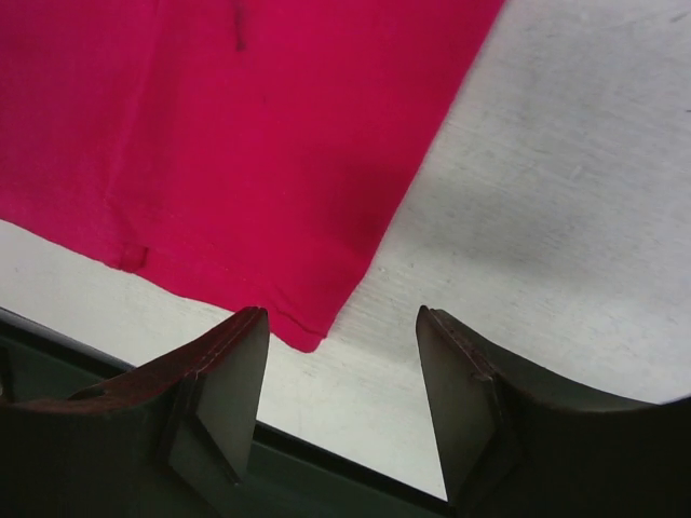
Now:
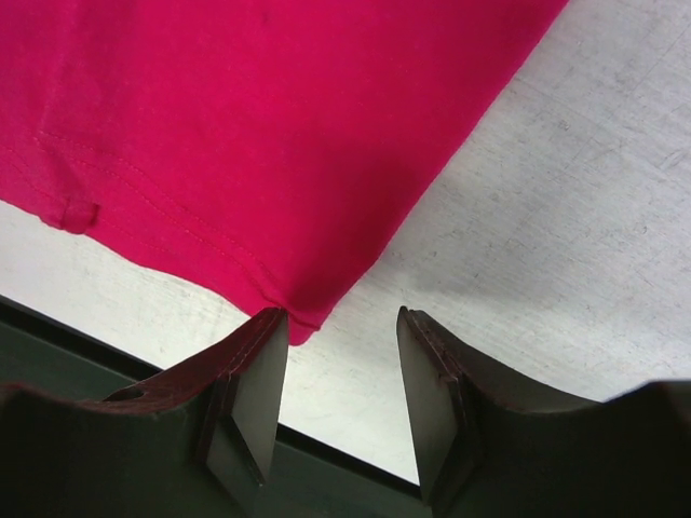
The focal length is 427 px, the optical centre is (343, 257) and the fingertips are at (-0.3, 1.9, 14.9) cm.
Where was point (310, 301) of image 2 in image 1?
[315, 312]
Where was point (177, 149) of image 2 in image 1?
[205, 195]
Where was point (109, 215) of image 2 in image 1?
[155, 255]
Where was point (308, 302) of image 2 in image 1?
[314, 313]
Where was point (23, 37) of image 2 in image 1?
[99, 129]
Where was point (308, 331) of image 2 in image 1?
[315, 339]
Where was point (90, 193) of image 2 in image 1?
[141, 239]
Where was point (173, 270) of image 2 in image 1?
[204, 297]
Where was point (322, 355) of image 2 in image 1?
[333, 367]
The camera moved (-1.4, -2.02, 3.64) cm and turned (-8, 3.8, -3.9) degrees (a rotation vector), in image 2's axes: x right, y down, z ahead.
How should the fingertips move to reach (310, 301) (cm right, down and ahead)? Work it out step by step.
In image 1: (315, 312)
Lens distortion: small
Corrected for the turn = (315, 312) rotated by (8, -3.8, 3.9) degrees = (285, 249)
Shift in y = 249 - 301 = -52 px
Pixels from centre = 249 - 257 = -8 px
Depth = (focal length · move down - pixels from centre · move ahead) / shift = (427 · (-2.02) - (-8) · 3.64) / (-52) = (-862.54 - (-29.12)) / (-52) = -833.42 / (-52) = 16.0 cm
Right of the camera = (x - centre x) · depth / focal length = (310 - 343) · 16.0 / 427 = -1.2 cm
Down from the camera = (y - centre y) · depth / focal length = (301 - 257) · 16.0 / 427 = 1.6 cm
From the fingertips = (right, down, depth) - fingertips = (-1.2, 1.6, 16.0) - (-0.3, 1.9, 14.9) = (-0.9, -0.3, 1.1) cm
If I closed now, would that point be between the fingertips? maybe
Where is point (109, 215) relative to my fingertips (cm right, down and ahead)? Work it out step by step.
In image 1: (155, 255)
Lens distortion: small
Corrected for the turn = (155, 255) rotated by (8, -3.8, 3.9) degrees = (120, 179)
Shift in y = 179 - 215 = -36 px
Pixels from centre = 179 - 257 = -78 px
Depth = (focal length · move down - pixels from centre · move ahead) / shift = (427 · (-2.02) - (-78) · 3.64) / (-36) = (-862.54 - (-283.92)) / (-36) = -578.62 / (-36) = 16.1 cm
Right of the camera = (x - centre x) · depth / focal length = (109 - 343) · 16.1 / 427 = -8.8 cm
Down from the camera = (y - centre y) · depth / focal length = (215 - 257) · 16.1 / 427 = -1.6 cm
From the fingertips = (right, down, depth) - fingertips = (-8.8, -1.6, 16.1) - (-0.3, 1.9, 14.9) = (-8.5, -3.5, 1.2) cm
If I closed now, would that point be between the fingertips? no
